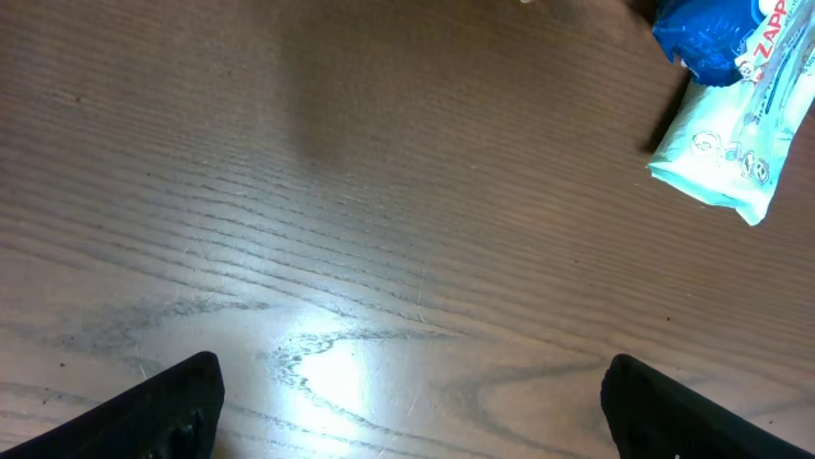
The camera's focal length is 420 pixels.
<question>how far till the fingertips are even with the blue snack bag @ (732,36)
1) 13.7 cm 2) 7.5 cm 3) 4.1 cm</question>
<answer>1)</answer>
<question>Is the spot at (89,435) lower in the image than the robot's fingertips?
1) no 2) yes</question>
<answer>2)</answer>
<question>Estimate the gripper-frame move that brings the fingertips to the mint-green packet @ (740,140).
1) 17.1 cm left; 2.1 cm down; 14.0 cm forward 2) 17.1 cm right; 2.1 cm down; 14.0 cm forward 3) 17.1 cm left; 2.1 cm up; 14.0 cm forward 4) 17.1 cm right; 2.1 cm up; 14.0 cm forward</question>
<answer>4)</answer>
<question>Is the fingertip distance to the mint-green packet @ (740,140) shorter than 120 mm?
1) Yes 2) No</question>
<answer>2)</answer>
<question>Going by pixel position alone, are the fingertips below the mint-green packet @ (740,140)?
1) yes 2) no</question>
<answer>1)</answer>
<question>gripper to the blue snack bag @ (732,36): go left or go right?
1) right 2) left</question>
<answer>1)</answer>
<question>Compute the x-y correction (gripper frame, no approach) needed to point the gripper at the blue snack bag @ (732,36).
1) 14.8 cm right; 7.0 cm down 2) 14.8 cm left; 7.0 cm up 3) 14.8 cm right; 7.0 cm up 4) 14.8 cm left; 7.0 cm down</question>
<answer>3)</answer>
